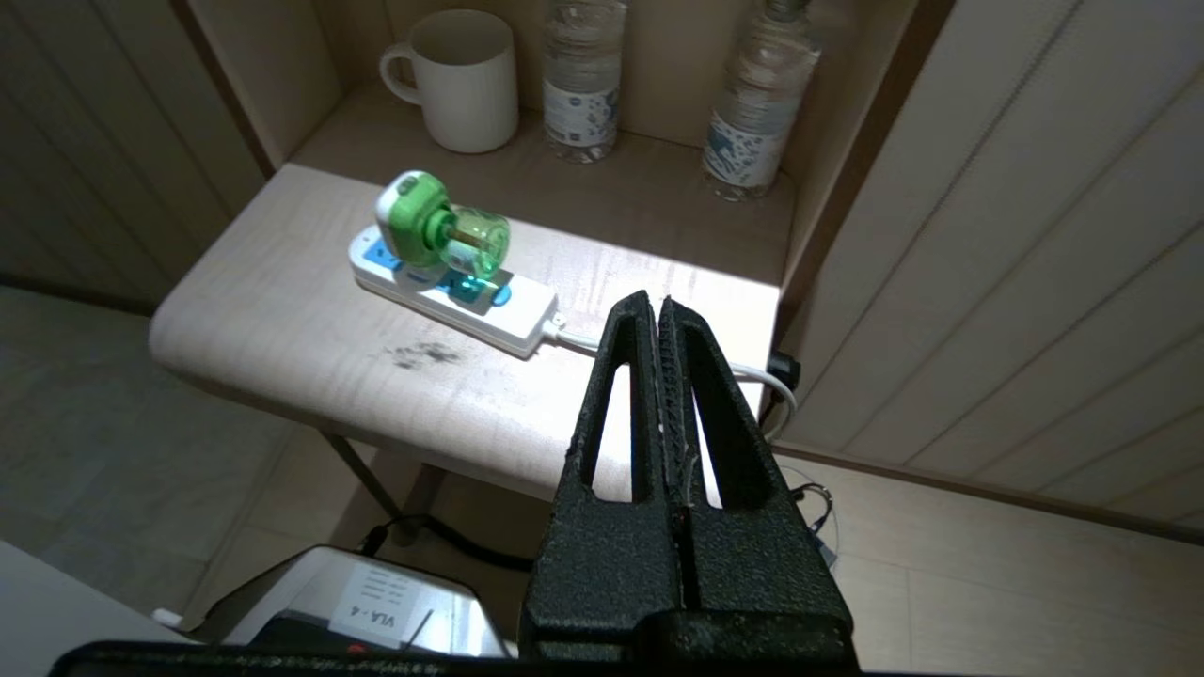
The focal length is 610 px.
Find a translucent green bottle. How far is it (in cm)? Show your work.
Location: (436, 231)
Edge pixels: (389, 209), (507, 248)
Apparent size = √((507 − 389)² + (248 − 209)²) = 124 px
Physical size ≈ 8.0 cm
Distance from the camera = focal length × physical size ÷ apparent size = 610 × 8.0 ÷ 124 = 39.4 cm
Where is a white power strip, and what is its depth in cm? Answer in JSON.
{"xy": [503, 316], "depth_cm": 44.7}
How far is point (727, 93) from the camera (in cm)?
48.0
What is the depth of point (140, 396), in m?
1.20
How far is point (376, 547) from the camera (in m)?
1.07
